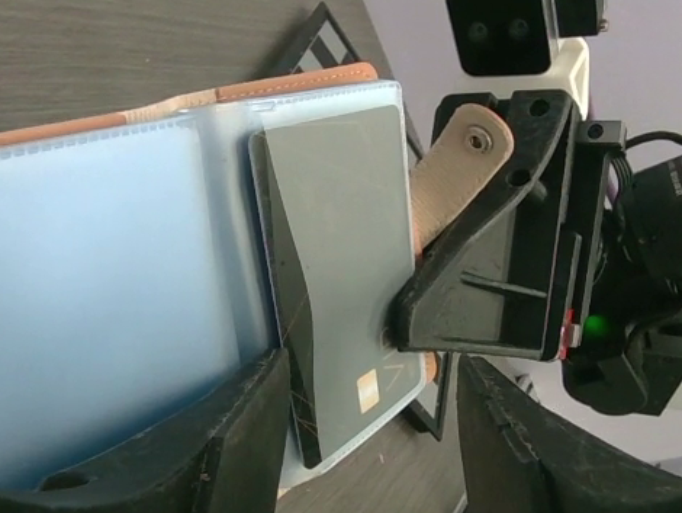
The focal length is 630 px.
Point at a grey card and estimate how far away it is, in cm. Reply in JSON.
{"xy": [327, 162], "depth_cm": 14.6}
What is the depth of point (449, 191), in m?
0.204
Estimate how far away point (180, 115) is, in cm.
11.4
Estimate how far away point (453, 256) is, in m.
0.194
